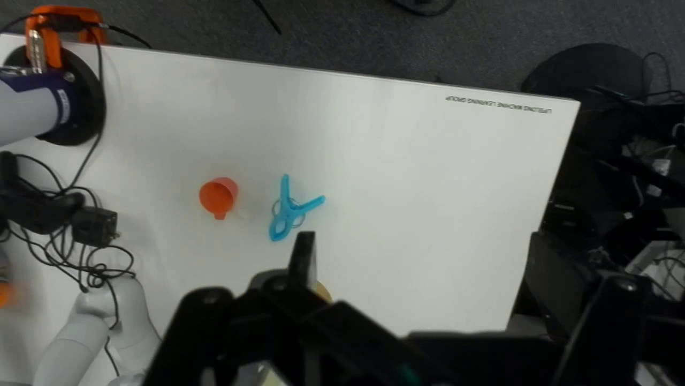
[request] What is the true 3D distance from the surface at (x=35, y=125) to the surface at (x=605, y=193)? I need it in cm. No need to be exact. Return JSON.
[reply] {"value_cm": 147}
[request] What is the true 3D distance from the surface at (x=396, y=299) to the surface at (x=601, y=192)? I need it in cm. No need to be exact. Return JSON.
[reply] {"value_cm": 95}
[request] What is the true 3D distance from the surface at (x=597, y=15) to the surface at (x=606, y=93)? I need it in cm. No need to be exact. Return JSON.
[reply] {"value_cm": 26}
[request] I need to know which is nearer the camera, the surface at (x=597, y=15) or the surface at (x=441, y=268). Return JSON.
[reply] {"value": "surface at (x=441, y=268)"}
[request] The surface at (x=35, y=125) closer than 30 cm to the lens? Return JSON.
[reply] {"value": false}
